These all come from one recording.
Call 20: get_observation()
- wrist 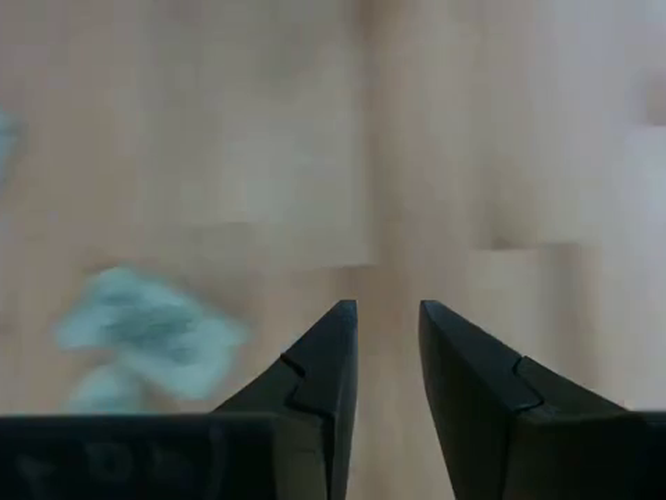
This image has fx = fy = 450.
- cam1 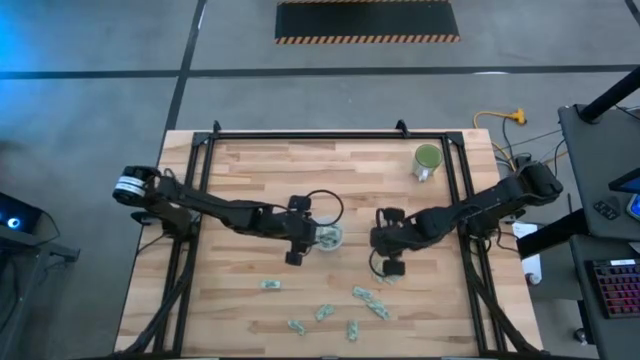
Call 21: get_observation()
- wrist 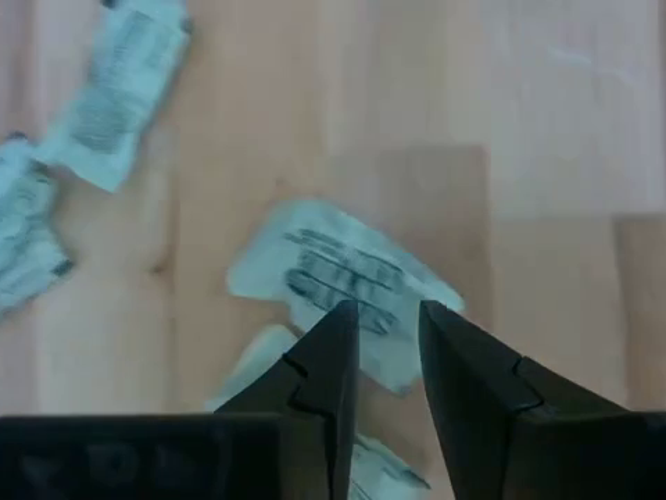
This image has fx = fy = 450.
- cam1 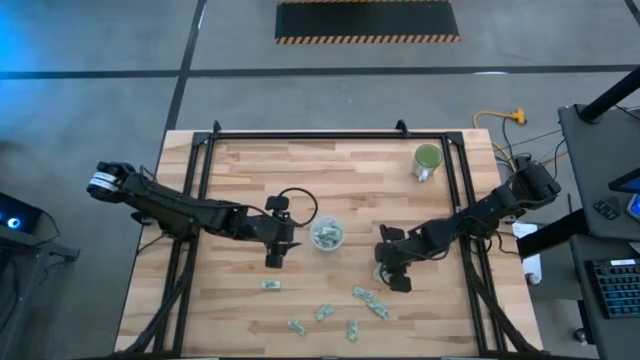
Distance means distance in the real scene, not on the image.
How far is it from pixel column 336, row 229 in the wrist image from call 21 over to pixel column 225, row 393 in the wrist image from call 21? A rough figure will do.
0.05 meters

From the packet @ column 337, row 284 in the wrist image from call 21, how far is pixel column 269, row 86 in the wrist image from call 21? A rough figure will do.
0.06 meters

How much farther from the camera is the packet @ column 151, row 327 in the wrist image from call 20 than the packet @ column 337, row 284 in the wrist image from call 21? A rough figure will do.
0.04 meters

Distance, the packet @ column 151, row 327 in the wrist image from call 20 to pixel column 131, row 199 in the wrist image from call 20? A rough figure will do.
0.05 meters

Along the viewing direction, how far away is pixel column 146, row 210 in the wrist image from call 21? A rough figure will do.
0.14 meters

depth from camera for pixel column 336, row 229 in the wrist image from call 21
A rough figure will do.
0.12 meters

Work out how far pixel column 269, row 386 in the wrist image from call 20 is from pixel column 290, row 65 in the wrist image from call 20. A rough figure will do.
0.14 meters

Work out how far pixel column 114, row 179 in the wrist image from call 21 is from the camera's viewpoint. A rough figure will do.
0.13 meters

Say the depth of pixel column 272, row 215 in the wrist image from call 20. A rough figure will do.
0.17 meters

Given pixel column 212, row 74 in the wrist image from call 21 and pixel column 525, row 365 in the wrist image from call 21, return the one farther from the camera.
Pixel column 212, row 74 in the wrist image from call 21

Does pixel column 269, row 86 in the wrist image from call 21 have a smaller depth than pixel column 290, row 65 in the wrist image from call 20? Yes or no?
Yes

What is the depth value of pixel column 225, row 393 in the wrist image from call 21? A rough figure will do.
0.12 meters

